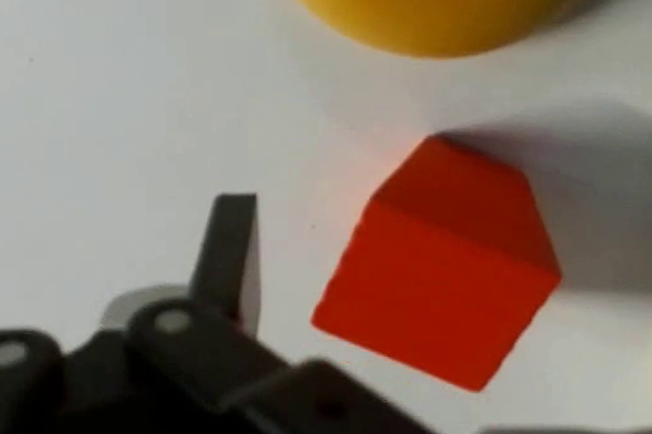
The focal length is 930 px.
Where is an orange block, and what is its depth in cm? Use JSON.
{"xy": [444, 283], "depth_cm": 18.1}
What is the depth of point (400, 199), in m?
0.181
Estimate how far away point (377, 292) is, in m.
0.186
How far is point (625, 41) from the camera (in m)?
0.191
